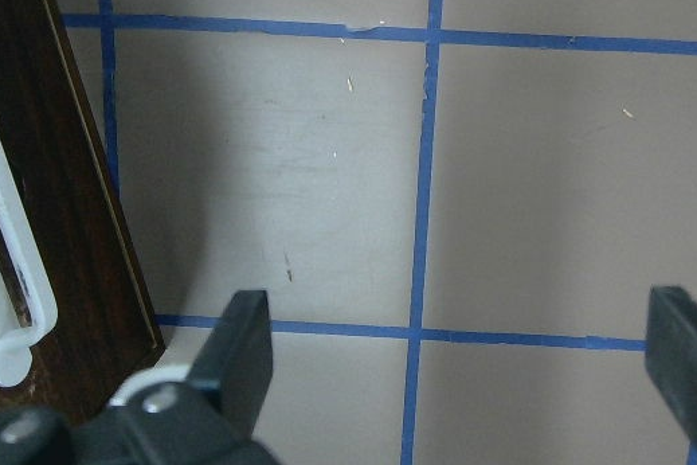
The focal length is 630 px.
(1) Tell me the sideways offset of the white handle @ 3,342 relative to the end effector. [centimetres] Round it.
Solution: left: 23
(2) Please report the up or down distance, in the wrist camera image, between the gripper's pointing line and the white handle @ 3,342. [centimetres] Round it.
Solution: down: 9
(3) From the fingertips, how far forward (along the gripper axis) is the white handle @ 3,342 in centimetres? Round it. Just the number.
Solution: 14
